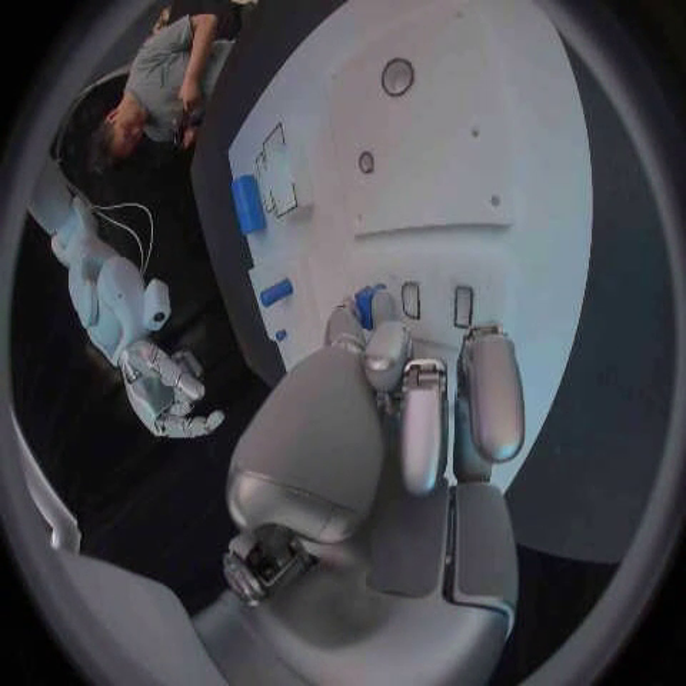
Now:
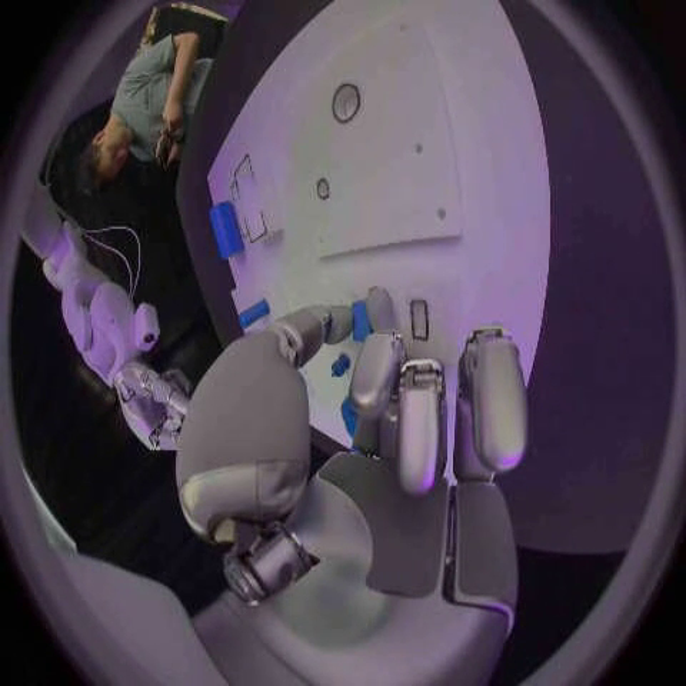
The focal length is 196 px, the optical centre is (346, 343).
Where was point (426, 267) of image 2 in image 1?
[474, 254]
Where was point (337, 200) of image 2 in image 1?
[382, 176]
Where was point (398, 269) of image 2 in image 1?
[444, 253]
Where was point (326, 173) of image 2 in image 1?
[371, 147]
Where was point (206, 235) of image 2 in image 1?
[224, 211]
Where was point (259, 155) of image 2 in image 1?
[293, 124]
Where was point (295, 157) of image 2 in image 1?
[335, 128]
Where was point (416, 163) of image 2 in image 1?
[471, 147]
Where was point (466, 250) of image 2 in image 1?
[514, 242]
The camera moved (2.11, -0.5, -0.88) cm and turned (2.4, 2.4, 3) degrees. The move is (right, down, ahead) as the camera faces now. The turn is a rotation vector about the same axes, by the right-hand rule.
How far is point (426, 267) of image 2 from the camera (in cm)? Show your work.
In image 1: (474, 254)
Lens distortion: too large to triangulate
Estimated depth ≈ 11.3 cm
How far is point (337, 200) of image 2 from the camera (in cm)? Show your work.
In image 1: (382, 176)
Lens distortion: too large to triangulate
Estimated depth ≈ 12.3 cm
